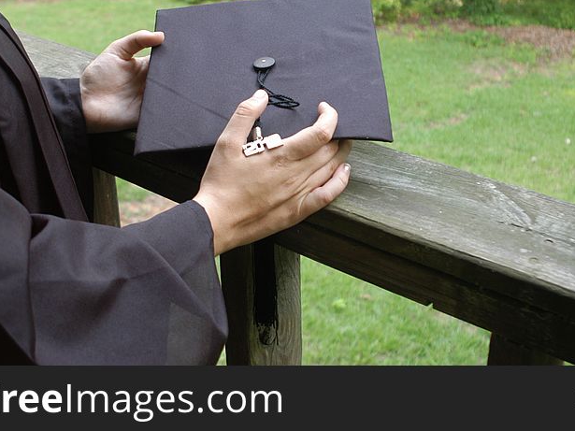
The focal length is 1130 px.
depth of the graduation cap at <269, 63> (metres) = 1.12
